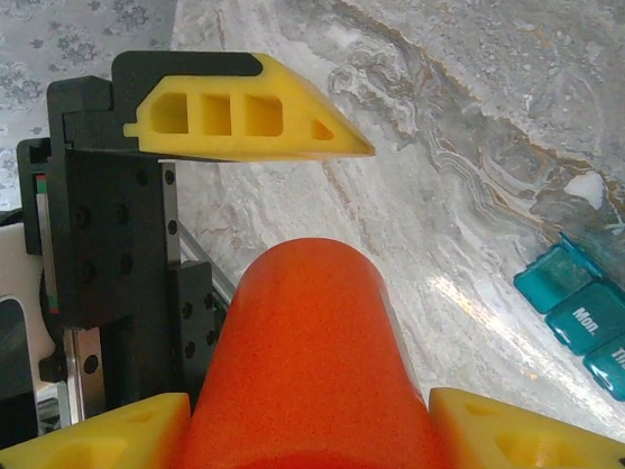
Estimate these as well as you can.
does pixel x=209, y=130 sit closer to the lens than pixel x=382, y=20 does
Answer: Yes
So how much further back is pixel x=394, y=121 than pixel x=218, y=367, then?
Answer: Approx. 25.7 cm
Pixel x=486, y=182 — depth?
Answer: Approx. 30.1 cm
